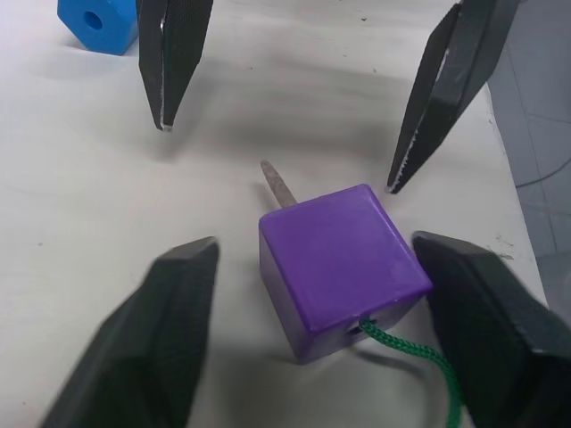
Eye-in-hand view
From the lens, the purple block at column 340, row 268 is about 8.2 cm away.
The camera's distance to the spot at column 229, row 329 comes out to 9.5 cm.
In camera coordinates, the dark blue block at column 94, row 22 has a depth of 14.9 cm.
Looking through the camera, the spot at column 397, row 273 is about 8.0 cm away.
